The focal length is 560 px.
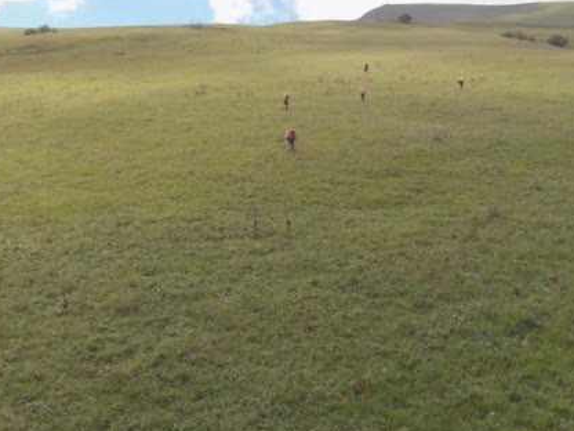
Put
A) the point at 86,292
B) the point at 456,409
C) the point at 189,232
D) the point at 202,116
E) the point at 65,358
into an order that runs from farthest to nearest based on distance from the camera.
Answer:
the point at 202,116 → the point at 189,232 → the point at 86,292 → the point at 65,358 → the point at 456,409

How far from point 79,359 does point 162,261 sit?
4.93m

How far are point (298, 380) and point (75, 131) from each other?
25.9 meters

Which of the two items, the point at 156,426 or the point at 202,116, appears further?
the point at 202,116

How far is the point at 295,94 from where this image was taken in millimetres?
42941

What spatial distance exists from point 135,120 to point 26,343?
2312cm

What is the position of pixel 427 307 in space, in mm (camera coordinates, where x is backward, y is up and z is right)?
(-15921, -2655, 4049)

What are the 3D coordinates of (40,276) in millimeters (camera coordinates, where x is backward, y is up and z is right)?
(-18169, -1905, -7579)

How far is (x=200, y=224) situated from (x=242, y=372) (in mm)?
8609

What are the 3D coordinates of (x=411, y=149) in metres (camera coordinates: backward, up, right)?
(-29.16, 3.46, 6.59)

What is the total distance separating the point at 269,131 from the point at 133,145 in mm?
7587

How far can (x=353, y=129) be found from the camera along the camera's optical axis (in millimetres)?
33279

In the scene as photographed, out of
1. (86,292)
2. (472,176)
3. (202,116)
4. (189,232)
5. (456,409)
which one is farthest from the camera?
(202,116)

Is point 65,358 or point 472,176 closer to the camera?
point 65,358

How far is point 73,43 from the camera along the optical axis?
243 feet

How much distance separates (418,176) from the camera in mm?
25647

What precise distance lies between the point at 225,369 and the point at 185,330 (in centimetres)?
202

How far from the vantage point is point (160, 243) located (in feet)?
65.8

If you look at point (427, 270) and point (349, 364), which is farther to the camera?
point (427, 270)

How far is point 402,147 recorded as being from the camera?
29657mm

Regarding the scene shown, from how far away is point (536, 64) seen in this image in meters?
55.8

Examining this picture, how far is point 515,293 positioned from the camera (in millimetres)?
16272

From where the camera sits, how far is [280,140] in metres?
31.5
